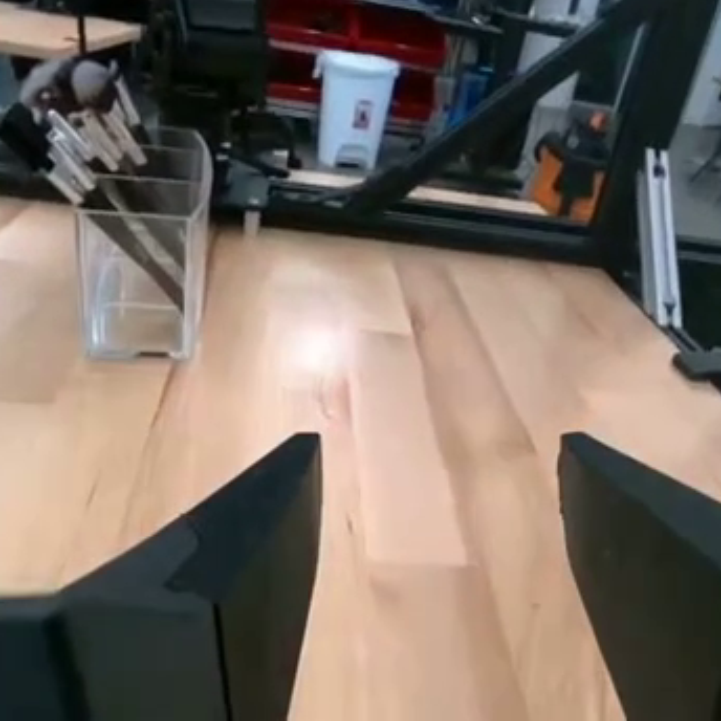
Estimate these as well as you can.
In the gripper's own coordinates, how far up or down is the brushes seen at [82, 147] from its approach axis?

Move 3.7 centimeters up.

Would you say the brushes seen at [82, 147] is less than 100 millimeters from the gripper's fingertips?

No

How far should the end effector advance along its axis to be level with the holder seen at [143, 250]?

Roughly 24.0 centimeters.

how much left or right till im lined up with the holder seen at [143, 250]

13.0 centimeters to the left, more or less.

